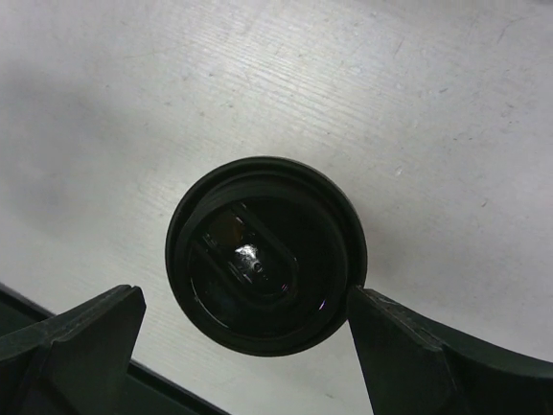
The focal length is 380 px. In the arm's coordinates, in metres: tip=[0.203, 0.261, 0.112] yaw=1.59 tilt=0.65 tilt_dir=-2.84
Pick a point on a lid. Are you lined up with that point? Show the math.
Lid: at (266, 242)
Going straight down, the gripper lands at: (239, 271)
Offset right in the image ≈ 0.010 m
Offset up in the image ≈ 0.013 m
Image right, in the arm's axes = (cos(yaw), sin(yaw)) = (cos(1.59), sin(1.59)) = (-0.019, 1.000)
Image up, in the arm's axes = (-sin(yaw), cos(yaw)) = (-1.000, -0.019)
Move = offset right × image right + offset up × image up = 0.010 × (-0.019, 1.000) + 0.013 × (-1.000, -0.019) = (-0.013, 0.010) m
Target = tip + move = (0.203, 0.261) + (-0.013, 0.010) = (0.190, 0.271) m
Distance to move = √((-0.013)² + 0.010²) = 0.016 m
Lined up (within 0.02 m)? 0.016 < 0.02, so yes
